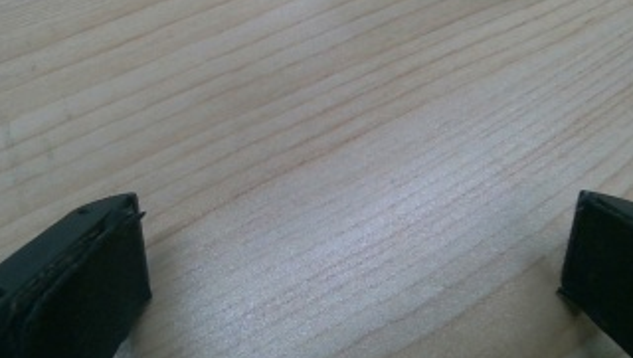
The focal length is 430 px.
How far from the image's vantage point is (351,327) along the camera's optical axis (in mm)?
92

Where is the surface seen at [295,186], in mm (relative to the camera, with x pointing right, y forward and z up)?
(-5, 107, -2)

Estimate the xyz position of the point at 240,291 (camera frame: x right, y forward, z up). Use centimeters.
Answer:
(-1.7, 9.5, -2.5)

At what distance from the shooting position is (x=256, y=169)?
0.109 meters

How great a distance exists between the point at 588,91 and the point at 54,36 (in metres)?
0.157

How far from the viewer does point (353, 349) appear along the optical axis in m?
0.090

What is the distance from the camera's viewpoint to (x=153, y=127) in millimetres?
115

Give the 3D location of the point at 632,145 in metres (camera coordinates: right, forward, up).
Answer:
(0.082, 0.113, 0.009)

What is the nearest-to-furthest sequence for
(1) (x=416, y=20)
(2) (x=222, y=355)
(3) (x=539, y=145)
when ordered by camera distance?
(2) (x=222, y=355) → (3) (x=539, y=145) → (1) (x=416, y=20)

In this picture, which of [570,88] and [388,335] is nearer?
[388,335]

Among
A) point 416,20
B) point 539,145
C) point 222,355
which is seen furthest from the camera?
point 416,20

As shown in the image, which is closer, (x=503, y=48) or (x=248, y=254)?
(x=248, y=254)

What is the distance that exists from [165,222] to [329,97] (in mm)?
54

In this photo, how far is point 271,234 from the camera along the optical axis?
101 mm

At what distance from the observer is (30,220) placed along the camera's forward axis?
0.336ft

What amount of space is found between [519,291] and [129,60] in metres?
0.120

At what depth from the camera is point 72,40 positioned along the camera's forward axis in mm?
128

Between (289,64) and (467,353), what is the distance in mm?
87

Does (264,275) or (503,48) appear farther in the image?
(503,48)

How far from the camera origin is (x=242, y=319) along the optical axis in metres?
0.093

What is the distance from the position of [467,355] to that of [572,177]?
0.053 m

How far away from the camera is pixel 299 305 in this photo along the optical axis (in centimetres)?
9.4

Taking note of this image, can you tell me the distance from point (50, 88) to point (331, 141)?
8.2cm
